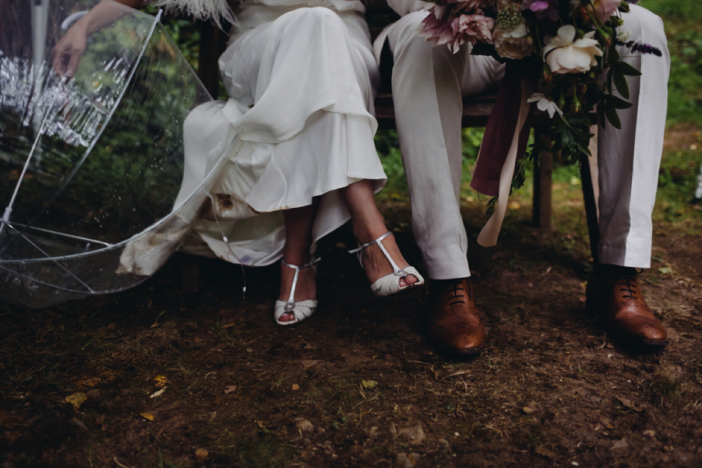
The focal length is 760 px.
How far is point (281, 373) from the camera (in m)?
1.238
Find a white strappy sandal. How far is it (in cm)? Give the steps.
Location: (392, 278)
Edges: (362, 244), (406, 288)
Apparent size = √((406 - 362)² + (288 - 244)²) = 62 px
Actual size ≈ 10.2 cm
Depth = focal length · actual size / apparent size = 760 · 10.2 / 62 = 125.0 cm
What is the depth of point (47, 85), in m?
1.129
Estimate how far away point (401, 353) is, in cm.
128.9
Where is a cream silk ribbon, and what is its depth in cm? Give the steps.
Location: (506, 173)
Edges: (488, 246), (530, 82)
Apparent size = √((530 - 488)² + (246 - 82)²) = 169 px
Actual size ≈ 27.9 cm
Depth = focal length · actual size / apparent size = 760 · 27.9 / 169 = 125.5 cm
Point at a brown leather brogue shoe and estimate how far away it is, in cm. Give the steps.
Location: (623, 306)
Edges: (595, 269), (654, 345)
Apparent size = √((654 - 595)² + (345 - 269)²) = 96 px
Actual size ≈ 16.6 cm
Depth = focal length · actual size / apparent size = 760 · 16.6 / 96 = 131.4 cm
